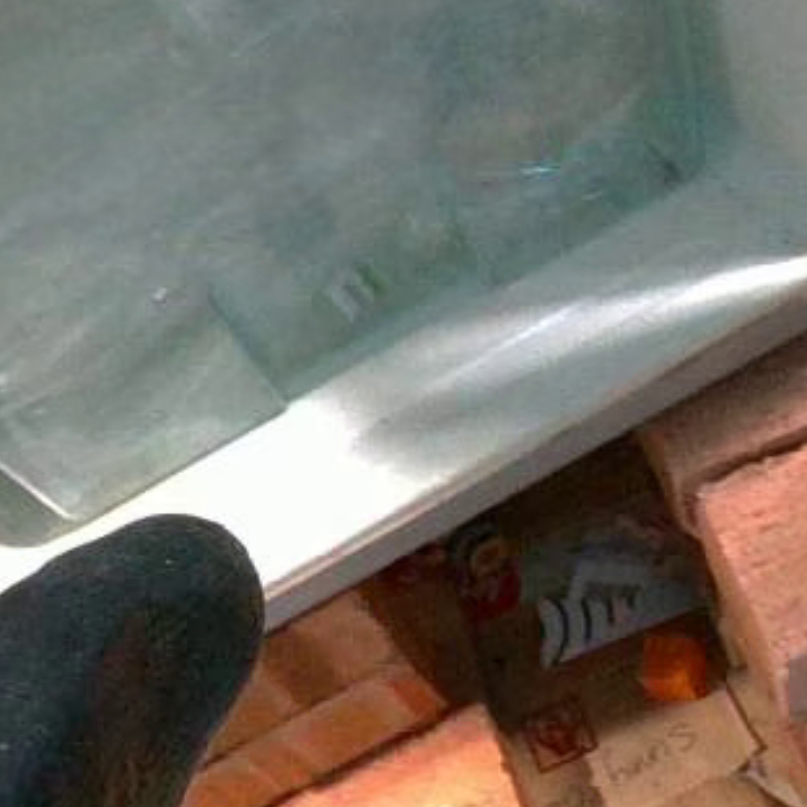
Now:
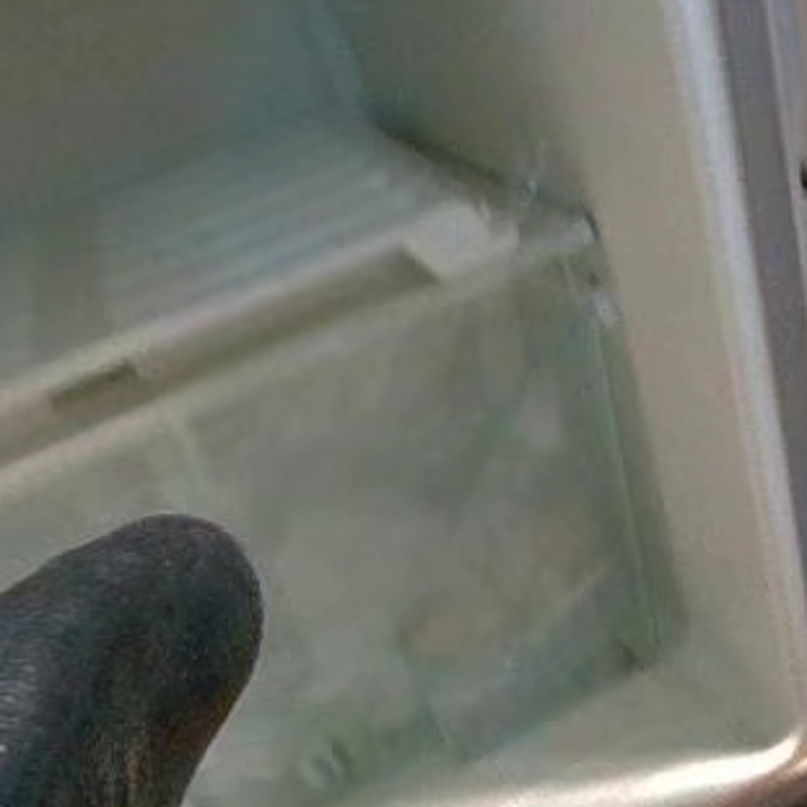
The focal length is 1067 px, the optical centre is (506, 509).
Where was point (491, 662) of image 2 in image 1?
[524, 173]
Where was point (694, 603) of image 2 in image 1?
[743, 100]
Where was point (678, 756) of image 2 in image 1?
[722, 265]
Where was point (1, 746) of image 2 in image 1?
on the gripper
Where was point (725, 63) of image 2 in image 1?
out of view
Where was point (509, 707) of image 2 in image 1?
[544, 225]
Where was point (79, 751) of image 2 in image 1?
on the gripper
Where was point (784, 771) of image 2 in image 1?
out of view
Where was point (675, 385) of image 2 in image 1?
out of view
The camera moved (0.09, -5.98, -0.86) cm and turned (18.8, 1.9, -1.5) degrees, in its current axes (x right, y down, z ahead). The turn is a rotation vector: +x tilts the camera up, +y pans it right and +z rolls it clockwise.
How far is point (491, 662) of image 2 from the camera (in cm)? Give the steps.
In image 1: (524, 173)
Lens distortion: small
Corrected for the turn = (524, 173) rotated by (-18.8, -1.9, 1.5) degrees = (492, 534)
Shift in y = 534 - 662 = -128 px
Pixels from centre = 534 - 509 = 25 px
Depth = (focal length · move down - pixels from centre · move ahead) / shift = (1067 · (-5.98) - 25 · (-0.86)) / (-128) = (-6380.66 - (-21.5)) / (-128) = -6359.16 / (-128) = 49.7 cm
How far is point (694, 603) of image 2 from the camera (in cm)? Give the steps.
In image 1: (743, 100)
Lens distortion: small
Corrected for the turn = (743, 100) rotated by (-18.8, -1.9, 1.5) degrees = (697, 475)
Shift in y = 475 - 603 = -128 px
Pixels from centre = 475 - 509 = -34 px
Depth = (focal length · move down - pixels from centre · move ahead) / shift = (1067 · (-5.98) - (-34) · (-0.86)) / (-128) = (-6380.66 - 29.24) / (-128) = -6409.9 / (-128) = 50.1 cm
